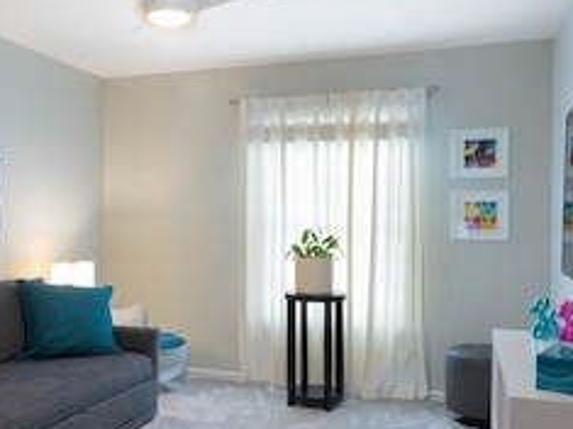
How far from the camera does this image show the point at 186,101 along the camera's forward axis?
5175mm

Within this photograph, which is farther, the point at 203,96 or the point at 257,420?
the point at 203,96

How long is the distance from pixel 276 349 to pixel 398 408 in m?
1.01

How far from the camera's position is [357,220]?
4.72m

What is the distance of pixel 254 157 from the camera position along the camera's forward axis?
194 inches

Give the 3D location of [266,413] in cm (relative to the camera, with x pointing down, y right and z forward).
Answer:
(131, -15, 417)

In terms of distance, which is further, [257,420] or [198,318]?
[198,318]

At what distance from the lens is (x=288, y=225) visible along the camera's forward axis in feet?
15.9

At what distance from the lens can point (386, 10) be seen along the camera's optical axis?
12.7 feet

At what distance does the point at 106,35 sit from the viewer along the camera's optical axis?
419cm

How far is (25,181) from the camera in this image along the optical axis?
444cm

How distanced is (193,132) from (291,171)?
35.7 inches

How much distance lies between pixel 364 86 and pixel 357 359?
2037mm

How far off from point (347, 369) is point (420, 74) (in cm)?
223

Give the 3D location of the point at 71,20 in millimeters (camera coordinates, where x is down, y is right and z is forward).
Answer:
(-1218, -1362, 3873)

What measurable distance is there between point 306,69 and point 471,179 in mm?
1491

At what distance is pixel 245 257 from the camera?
4.97 metres

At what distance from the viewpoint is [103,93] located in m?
5.36

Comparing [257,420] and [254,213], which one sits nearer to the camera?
[257,420]

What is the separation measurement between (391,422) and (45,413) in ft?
7.07

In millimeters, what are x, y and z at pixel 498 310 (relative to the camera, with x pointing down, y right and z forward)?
(669, 1444, 4557)
